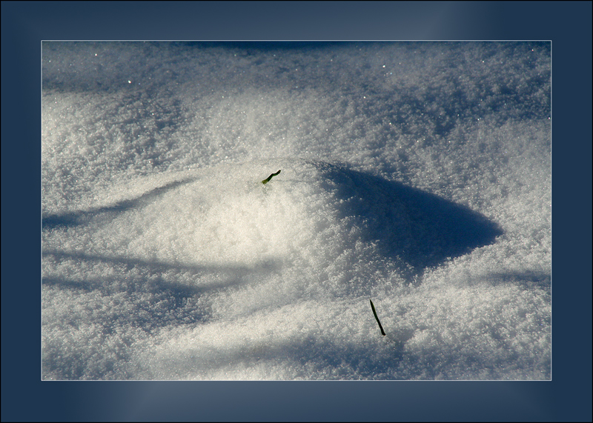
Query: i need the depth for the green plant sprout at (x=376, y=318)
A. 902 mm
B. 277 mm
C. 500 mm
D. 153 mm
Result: B. 277 mm
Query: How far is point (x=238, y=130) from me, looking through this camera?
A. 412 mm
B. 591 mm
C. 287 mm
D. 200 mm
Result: A. 412 mm
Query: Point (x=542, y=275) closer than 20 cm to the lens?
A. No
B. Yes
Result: A. No
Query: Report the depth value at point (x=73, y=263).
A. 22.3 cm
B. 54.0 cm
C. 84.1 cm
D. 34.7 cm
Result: D. 34.7 cm
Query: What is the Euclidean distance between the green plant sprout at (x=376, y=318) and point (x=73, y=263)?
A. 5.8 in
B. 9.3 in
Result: B. 9.3 in
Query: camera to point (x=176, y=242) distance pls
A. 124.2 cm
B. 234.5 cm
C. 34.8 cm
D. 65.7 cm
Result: C. 34.8 cm
